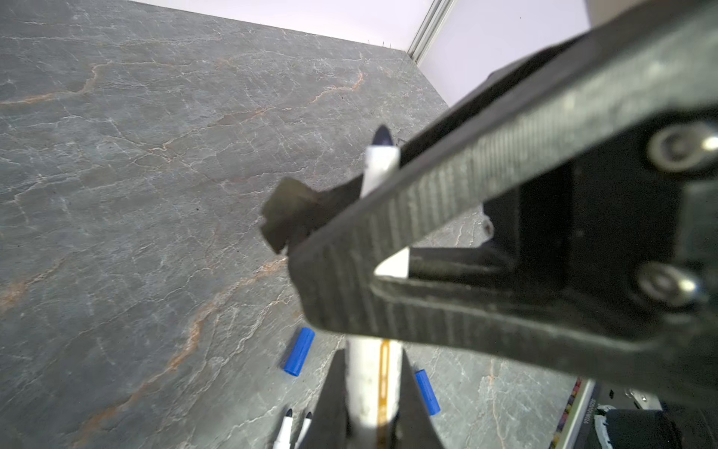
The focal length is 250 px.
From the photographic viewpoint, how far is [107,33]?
0.992ft

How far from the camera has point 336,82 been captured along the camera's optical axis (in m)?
0.457

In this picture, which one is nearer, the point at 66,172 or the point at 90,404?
the point at 90,404

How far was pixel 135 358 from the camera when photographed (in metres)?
0.178

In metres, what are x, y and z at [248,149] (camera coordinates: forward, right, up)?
(0.305, -0.139, 0.081)

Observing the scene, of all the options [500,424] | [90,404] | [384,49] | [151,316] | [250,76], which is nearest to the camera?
[90,404]

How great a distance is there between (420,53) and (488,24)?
18.4cm

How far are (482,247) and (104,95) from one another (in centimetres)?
38.1

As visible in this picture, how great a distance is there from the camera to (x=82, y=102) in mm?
250

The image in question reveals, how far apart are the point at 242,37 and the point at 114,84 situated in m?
0.206

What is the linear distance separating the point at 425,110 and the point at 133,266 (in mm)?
535

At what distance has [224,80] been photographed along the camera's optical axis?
345 mm

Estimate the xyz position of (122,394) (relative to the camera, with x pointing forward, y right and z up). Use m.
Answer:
(0.167, -0.160, -0.107)

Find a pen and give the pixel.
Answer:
(380, 167)

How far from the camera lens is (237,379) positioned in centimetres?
19.6

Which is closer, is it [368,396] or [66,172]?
[368,396]

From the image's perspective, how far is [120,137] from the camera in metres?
0.249

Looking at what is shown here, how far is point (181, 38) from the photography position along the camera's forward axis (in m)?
0.350
